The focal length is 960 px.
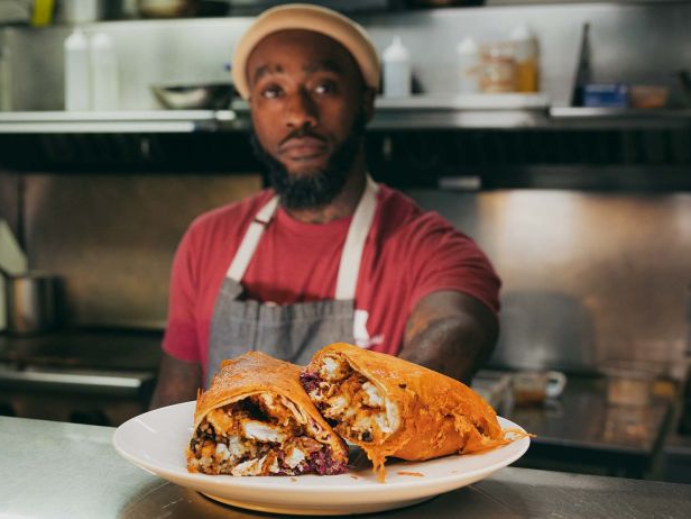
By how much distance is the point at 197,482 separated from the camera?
0.94 m

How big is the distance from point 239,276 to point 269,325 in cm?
18

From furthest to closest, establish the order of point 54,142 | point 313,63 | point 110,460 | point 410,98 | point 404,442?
1. point 54,142
2. point 410,98
3. point 313,63
4. point 110,460
5. point 404,442

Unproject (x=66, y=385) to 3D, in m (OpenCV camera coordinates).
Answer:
(-0.99, 0.45, 3.40)

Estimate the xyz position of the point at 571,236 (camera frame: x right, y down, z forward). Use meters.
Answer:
(0.88, -0.09, 3.74)

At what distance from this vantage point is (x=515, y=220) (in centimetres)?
379

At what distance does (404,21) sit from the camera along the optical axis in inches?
149

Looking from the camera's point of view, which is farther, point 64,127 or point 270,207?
point 64,127

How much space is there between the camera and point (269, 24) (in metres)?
2.36

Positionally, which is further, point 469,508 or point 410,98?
point 410,98

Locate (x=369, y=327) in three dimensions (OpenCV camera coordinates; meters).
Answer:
(0.06, 0.16, 2.25)

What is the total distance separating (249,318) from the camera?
2292 millimetres

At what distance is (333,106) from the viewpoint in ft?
7.84

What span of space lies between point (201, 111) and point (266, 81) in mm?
1218

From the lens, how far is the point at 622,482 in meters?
1.14

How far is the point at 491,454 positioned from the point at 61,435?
617 millimetres

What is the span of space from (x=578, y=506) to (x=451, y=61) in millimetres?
2918

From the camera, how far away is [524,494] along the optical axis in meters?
1.09

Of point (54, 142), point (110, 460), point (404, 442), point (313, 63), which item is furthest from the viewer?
point (54, 142)

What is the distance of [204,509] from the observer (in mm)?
1023

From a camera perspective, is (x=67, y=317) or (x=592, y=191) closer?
(x=592, y=191)

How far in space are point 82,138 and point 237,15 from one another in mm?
905

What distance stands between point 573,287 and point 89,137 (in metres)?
2.10
